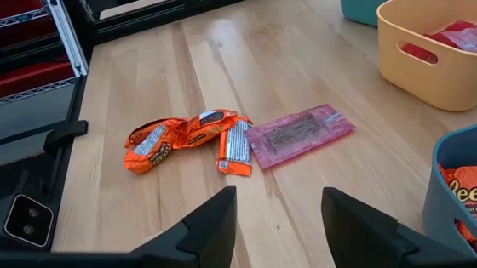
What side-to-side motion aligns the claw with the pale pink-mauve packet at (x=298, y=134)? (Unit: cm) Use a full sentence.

The left-right offset of the pale pink-mauve packet at (x=298, y=134) with respect to the end effector is 3.8 cm to the right.

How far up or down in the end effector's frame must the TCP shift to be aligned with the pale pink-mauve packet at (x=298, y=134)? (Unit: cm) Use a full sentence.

The gripper's vertical error to the pale pink-mauve packet at (x=298, y=134), expressed in its own frame, is 4.0 cm down.

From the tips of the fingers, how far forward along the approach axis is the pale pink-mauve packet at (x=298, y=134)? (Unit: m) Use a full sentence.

Measured along the approach axis, the fingertips are short of the pale pink-mauve packet at (x=298, y=134) by 0.202 m.

